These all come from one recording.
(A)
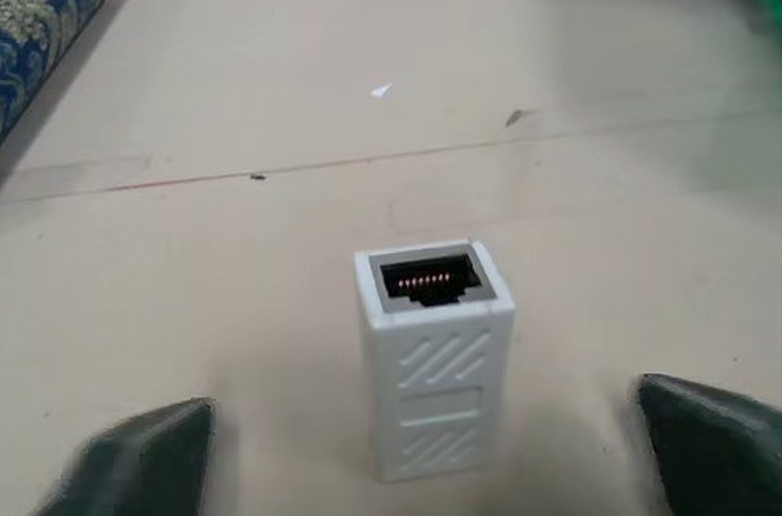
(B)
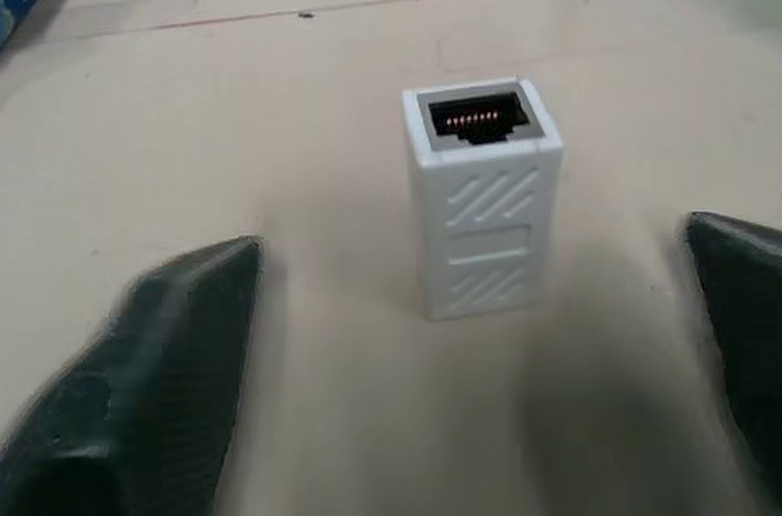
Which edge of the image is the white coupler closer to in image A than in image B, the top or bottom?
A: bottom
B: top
A
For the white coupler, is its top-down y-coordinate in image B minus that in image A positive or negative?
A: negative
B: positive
A
